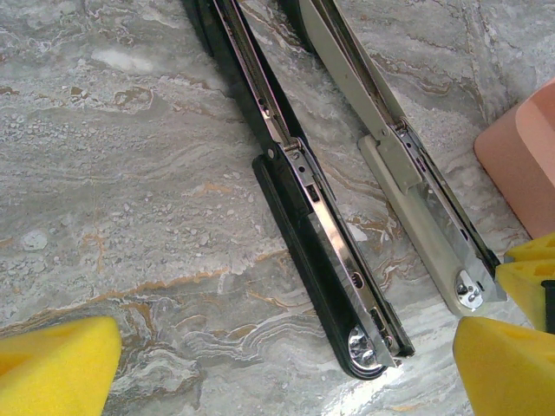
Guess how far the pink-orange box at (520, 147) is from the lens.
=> Roughly 25.3 centimeters.
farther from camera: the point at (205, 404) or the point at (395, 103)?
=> The point at (395, 103).
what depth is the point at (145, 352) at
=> Roughly 17.1 centimeters.
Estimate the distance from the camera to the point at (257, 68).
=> Roughly 20.5 centimeters.
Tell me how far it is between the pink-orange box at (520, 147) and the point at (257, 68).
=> Roughly 20.3 centimeters.
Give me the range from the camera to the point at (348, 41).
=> Roughly 24.3 centimeters.
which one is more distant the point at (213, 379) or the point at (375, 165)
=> The point at (375, 165).
